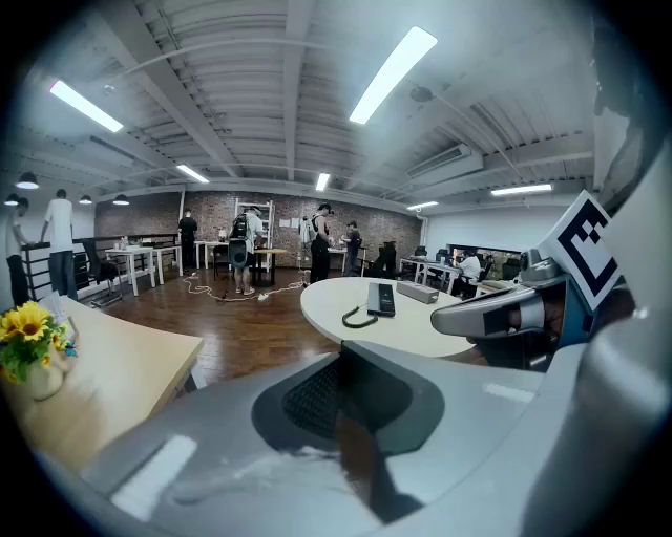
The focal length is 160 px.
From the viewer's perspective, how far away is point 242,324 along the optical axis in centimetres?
161.3

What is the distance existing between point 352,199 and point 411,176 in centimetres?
227.0

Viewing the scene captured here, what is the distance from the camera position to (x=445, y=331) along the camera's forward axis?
12.4 centimetres

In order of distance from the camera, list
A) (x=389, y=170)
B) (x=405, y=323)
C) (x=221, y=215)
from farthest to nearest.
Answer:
(x=221, y=215) → (x=389, y=170) → (x=405, y=323)

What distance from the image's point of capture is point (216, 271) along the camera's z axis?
3275 millimetres

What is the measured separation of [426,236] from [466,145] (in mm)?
4239

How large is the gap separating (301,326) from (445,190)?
505.1 cm

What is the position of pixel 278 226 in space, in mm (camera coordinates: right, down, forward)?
(-1816, -1176, 4631)

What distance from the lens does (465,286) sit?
2.53 meters

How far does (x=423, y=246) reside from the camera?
497.7cm

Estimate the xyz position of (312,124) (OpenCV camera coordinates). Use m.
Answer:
(-0.417, -2.289, 2.074)

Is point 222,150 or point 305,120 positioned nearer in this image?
point 305,120

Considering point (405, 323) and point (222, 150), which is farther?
point (222, 150)

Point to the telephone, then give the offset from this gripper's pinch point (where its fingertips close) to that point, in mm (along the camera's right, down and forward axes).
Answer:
[380,300], offset (180, 107, 568)

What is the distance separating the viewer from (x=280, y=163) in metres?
3.56

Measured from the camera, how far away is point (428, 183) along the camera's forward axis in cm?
322.3

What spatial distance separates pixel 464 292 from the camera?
256.9 centimetres

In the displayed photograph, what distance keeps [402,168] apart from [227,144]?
154.99 inches
